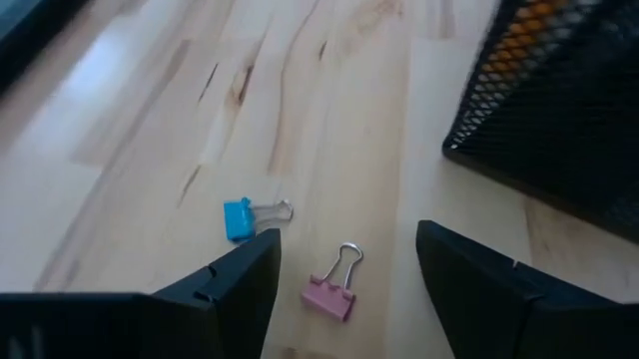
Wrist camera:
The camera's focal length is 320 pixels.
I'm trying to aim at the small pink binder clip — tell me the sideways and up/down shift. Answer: 8mm to the left, 11mm down
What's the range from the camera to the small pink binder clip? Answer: about 97mm
